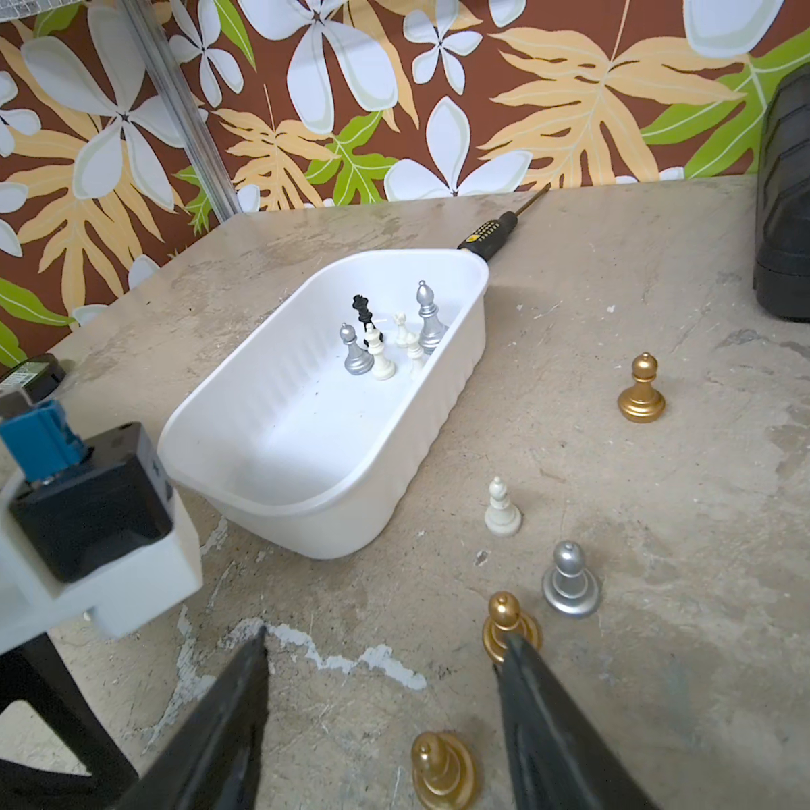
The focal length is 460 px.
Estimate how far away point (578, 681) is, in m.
0.196
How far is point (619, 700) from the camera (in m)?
0.187
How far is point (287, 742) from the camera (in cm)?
21.2
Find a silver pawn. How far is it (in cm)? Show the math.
Location: (570, 580)
Edge pixels: (543, 594), (590, 570)
Size in the image = sqrt((590 - 543)^2 + (594 - 570)^2) = 53 px
True size ≈ 2.5 cm
Distance from the camera = focal length * true size / size in the image = 460 * 2.5 / 53 = 21.7 cm
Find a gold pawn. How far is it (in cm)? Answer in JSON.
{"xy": [443, 772], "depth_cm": 16.7}
